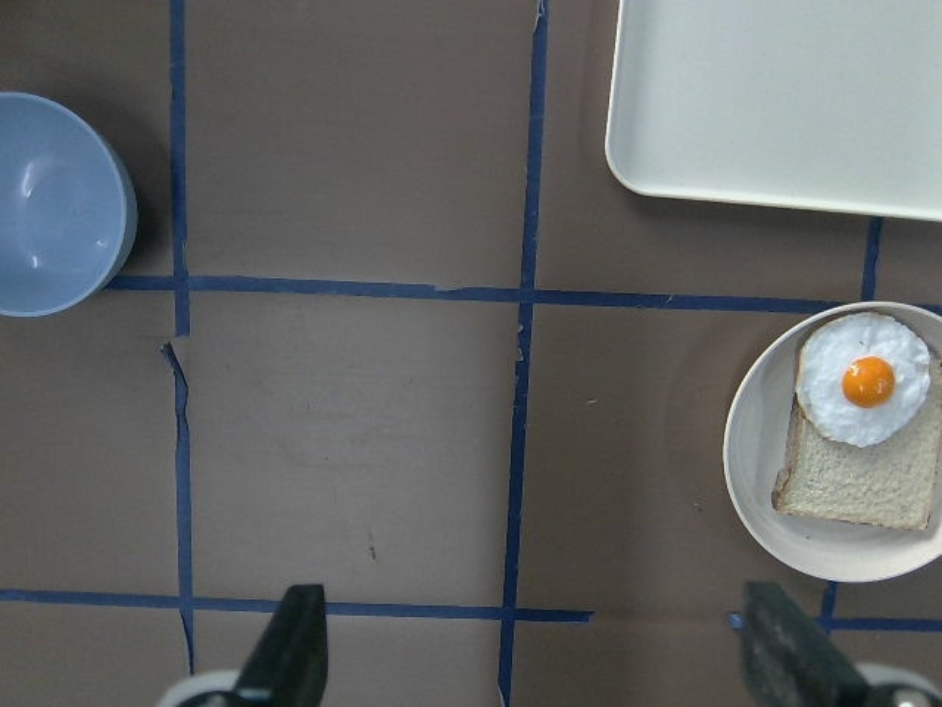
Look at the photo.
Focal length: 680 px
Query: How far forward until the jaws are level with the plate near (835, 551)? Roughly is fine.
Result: 13 in
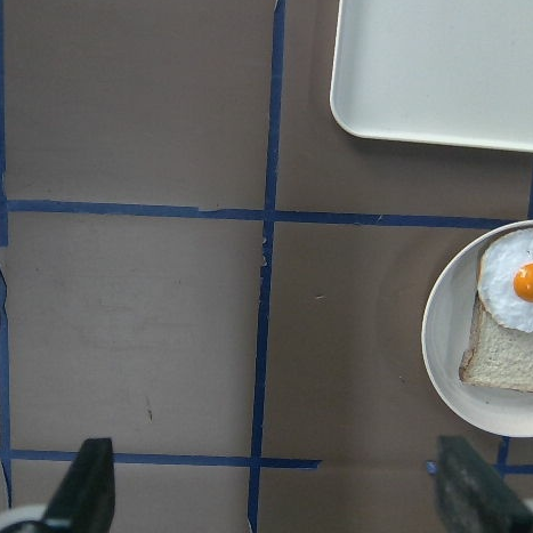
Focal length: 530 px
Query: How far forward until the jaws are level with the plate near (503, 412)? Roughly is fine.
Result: 13 in
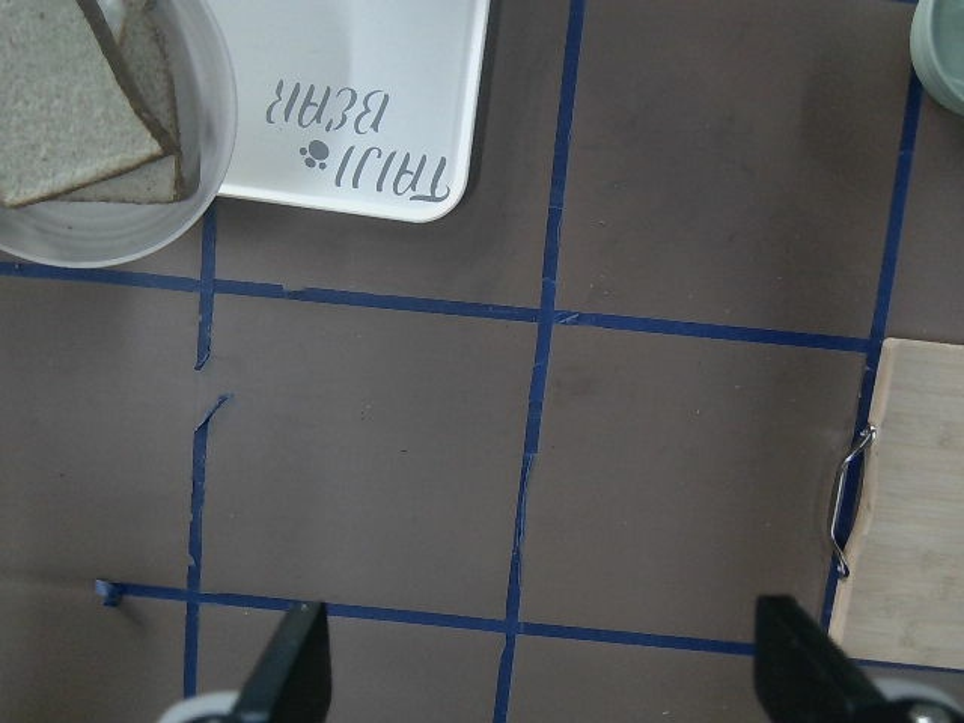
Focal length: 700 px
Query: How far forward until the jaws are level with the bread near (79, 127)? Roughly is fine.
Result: 8 in
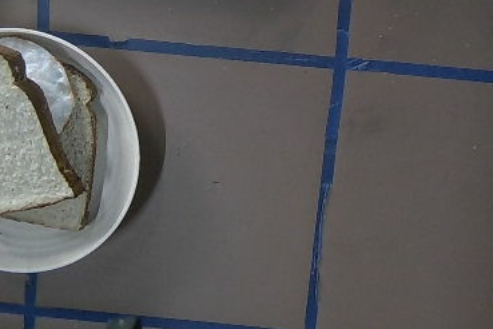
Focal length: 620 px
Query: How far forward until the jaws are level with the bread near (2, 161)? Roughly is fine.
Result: 13 in
